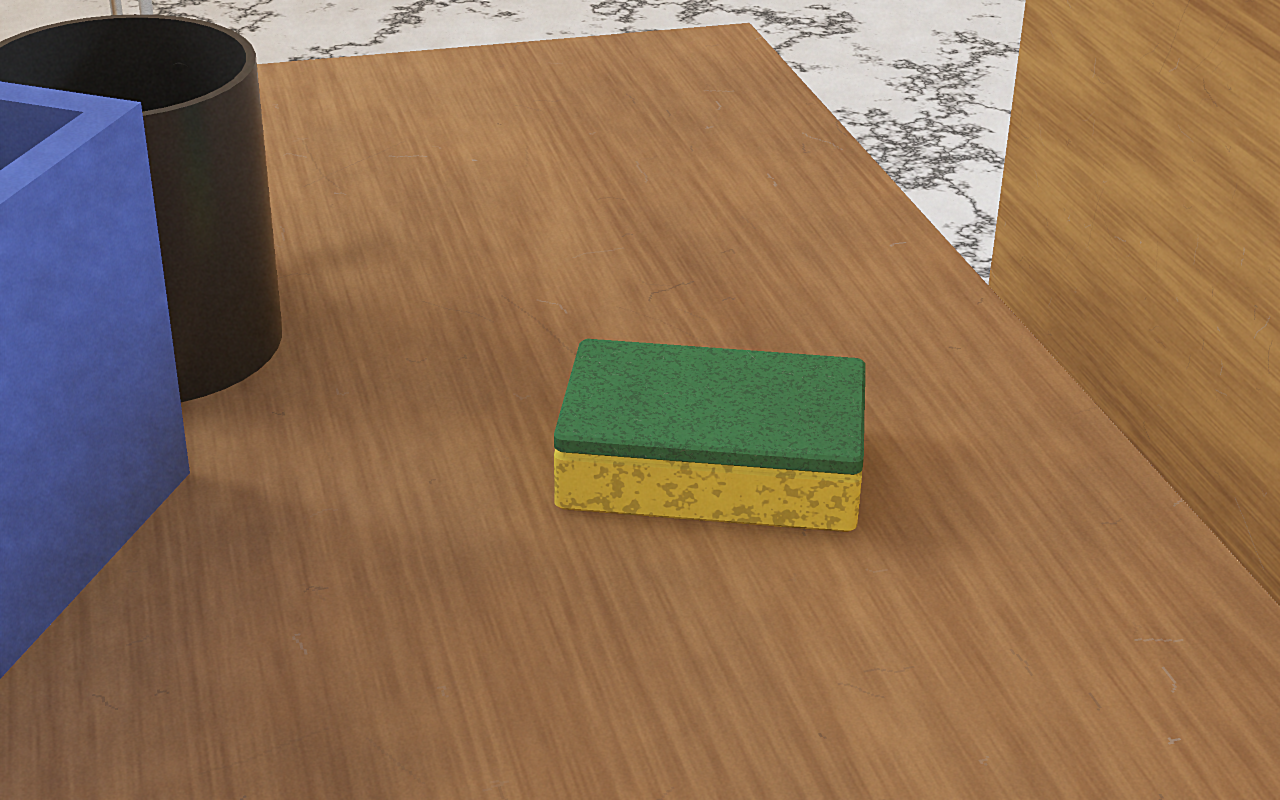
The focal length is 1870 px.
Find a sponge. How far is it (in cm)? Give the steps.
Position in the image: (712, 435)
Edge pixels: (557, 422), (863, 445)
Apparent size = sqrt((863 - 557)^2 + (445 - 422)^2) = 307 px
Actual size ≈ 8.8 cm
Depth = focal length * actual size / apparent size = 1870 * 8.8 / 307 = 53.6 cm
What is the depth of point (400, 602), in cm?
51.3
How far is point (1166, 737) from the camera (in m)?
0.472
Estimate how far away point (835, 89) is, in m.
2.444
